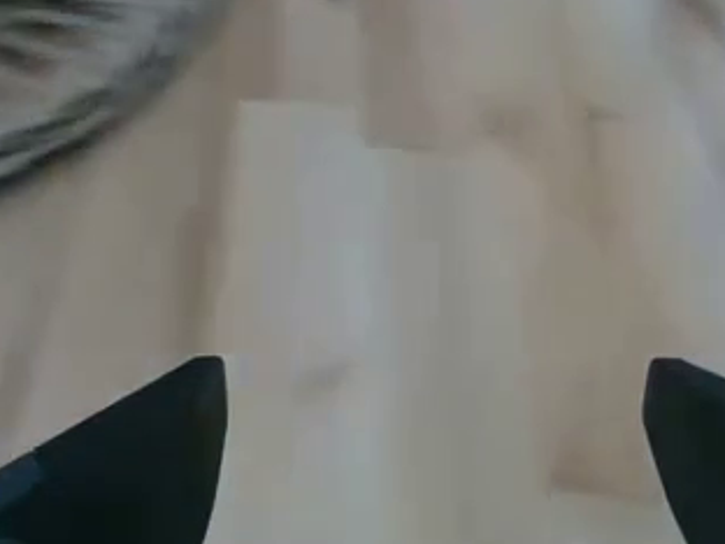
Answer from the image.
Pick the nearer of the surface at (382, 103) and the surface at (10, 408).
surface at (10, 408)
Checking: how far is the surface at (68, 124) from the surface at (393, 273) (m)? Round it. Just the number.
0.11
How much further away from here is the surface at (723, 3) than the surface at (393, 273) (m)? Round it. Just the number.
0.14
